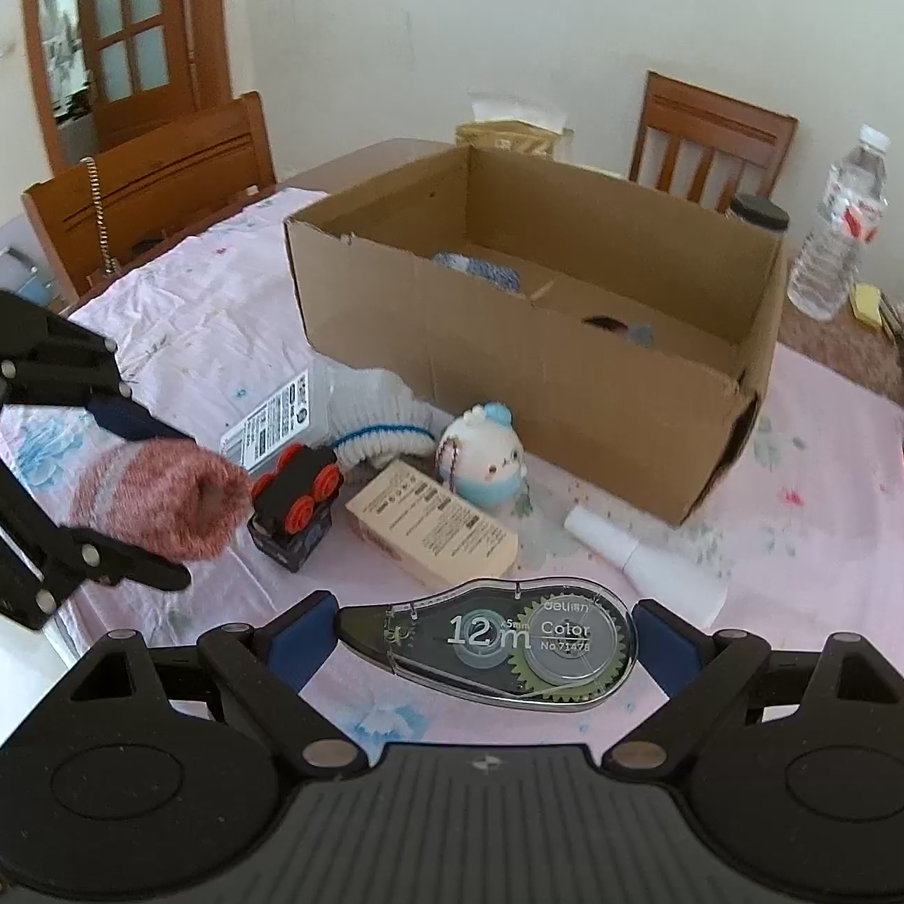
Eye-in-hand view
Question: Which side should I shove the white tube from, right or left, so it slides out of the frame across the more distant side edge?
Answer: right

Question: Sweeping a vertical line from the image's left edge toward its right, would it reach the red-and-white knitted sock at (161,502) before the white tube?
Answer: yes

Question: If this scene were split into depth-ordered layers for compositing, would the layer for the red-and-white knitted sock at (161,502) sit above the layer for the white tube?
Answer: yes

